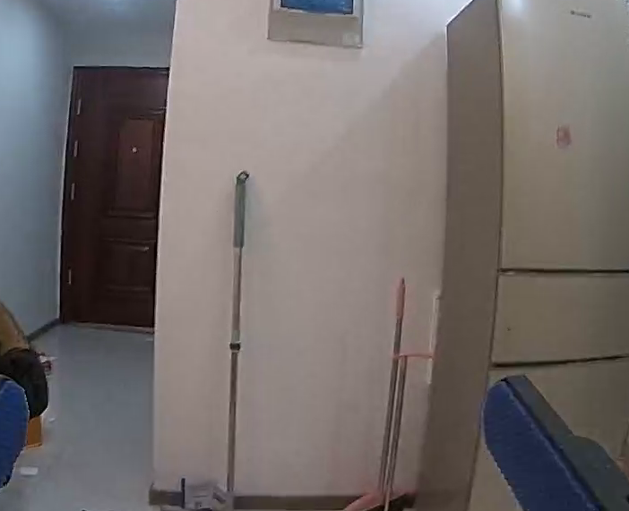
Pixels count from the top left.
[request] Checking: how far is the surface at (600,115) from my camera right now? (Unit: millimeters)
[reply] 1359 millimeters.
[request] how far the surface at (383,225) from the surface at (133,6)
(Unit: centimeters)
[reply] 280.3 centimeters.
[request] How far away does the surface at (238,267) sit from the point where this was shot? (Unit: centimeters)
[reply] 175.3 centimeters.
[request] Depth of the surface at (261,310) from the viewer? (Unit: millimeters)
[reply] 1779 millimeters.
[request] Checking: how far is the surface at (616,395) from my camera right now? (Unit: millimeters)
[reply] 1443 millimeters.
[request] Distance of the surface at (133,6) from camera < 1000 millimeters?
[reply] No.
